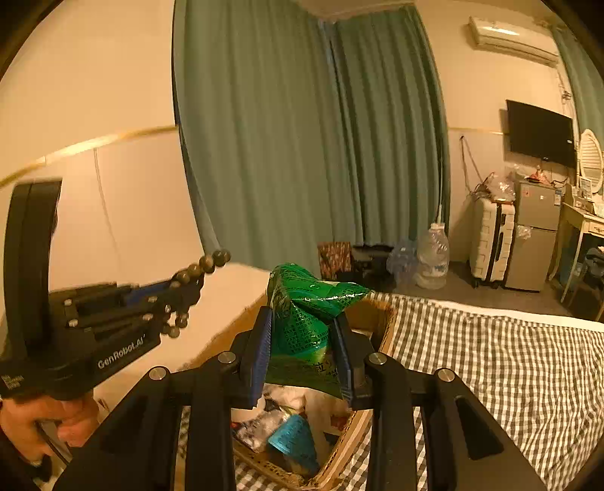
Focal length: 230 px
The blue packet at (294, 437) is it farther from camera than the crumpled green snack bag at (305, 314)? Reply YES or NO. YES
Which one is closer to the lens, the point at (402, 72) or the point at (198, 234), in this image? point at (198, 234)
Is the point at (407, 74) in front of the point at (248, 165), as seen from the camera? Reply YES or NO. NO
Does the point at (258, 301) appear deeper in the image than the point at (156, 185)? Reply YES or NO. NO
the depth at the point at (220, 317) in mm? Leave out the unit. 580
